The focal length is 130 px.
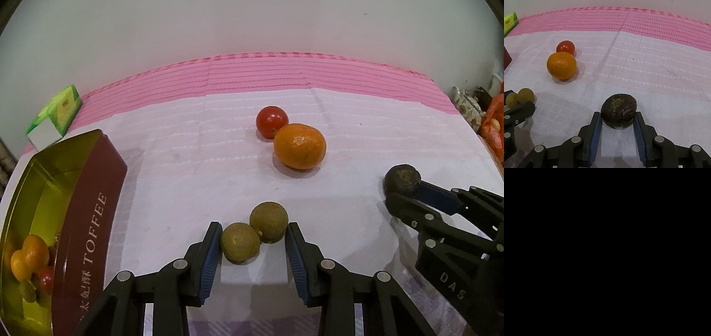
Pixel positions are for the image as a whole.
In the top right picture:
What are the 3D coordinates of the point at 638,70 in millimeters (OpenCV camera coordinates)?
(42, -18, 169)

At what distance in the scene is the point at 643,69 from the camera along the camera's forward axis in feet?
0.56

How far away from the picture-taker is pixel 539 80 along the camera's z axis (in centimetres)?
17.4

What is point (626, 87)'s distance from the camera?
0.503ft

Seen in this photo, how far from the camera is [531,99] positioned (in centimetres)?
14.0

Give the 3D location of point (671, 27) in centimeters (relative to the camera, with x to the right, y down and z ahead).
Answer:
(14.7, -13.2, 24.5)

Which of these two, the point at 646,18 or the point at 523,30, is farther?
the point at 523,30

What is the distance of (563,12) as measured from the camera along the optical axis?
358mm

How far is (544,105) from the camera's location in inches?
5.72

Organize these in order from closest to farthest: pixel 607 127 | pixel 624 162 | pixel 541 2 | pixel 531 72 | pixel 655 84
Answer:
pixel 624 162 → pixel 607 127 → pixel 655 84 → pixel 531 72 → pixel 541 2

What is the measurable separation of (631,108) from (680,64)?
0.401ft

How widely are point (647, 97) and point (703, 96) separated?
0.08m

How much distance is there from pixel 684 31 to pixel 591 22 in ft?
0.74

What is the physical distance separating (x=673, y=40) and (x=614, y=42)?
0.12 meters

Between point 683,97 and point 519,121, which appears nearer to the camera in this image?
point 519,121

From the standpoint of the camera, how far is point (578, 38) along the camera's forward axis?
23.5 centimetres

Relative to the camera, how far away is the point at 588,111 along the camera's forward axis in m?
0.14

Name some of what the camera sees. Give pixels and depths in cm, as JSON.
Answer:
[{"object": "dark brown wrinkled fruit", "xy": [619, 111], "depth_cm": 10.9}]
